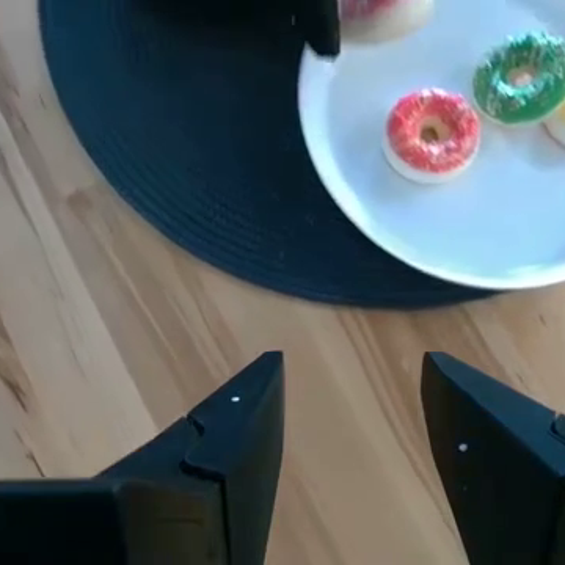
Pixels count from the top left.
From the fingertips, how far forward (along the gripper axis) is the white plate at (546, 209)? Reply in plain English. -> 16.5cm from the fingertips.
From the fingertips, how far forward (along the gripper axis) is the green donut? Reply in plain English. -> 17.4cm from the fingertips.
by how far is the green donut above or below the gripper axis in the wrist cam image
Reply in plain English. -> Go 6.0cm up.
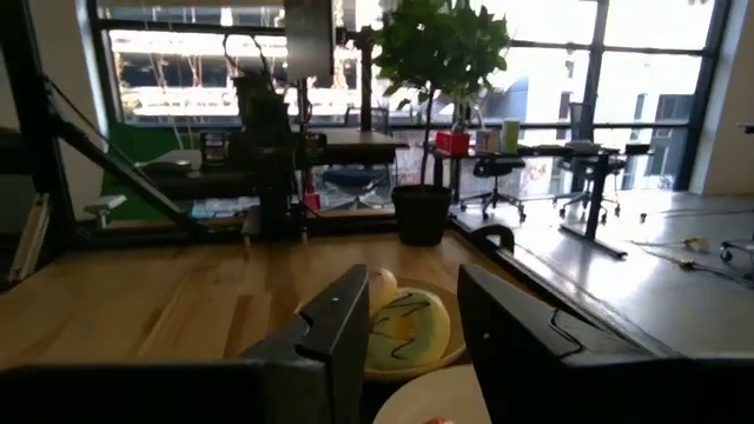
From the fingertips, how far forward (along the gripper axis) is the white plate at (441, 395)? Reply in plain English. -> 15.2cm from the fingertips.
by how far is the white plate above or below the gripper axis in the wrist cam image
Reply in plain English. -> Go 20.2cm down.
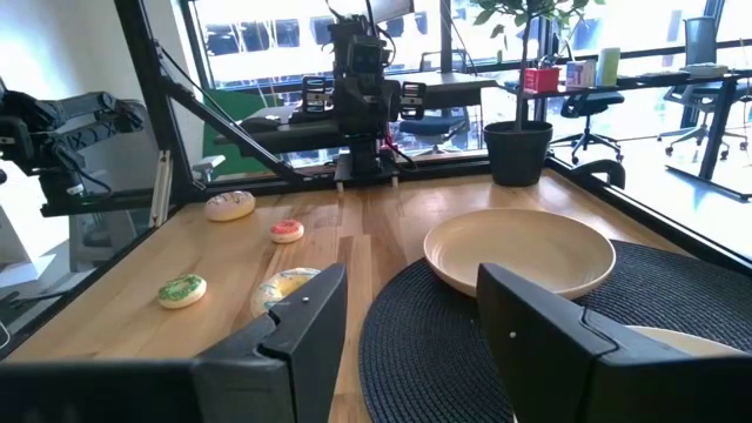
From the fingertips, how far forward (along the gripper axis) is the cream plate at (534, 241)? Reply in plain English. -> 32.4cm from the fingertips.
